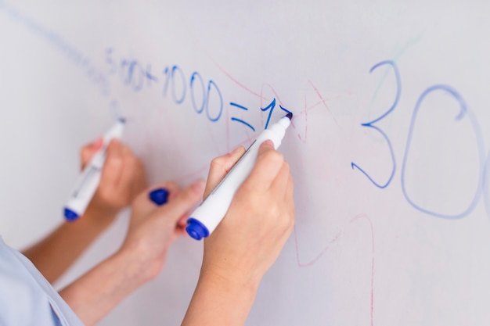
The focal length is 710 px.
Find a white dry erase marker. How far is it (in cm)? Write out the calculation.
Position in the image: (232, 183)
Edge pixels: (190, 234), (289, 112)
Apparent size = sqrt((289 - 190)^2 + (234 - 112)^2) = 157 px
Actual size: about 10.5 cm
Distance = focal length * actual size / apparent size = 710 * 10.5 / 157 = 47.5 cm
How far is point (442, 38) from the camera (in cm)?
43.2
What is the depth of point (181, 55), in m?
0.595
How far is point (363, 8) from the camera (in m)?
0.462
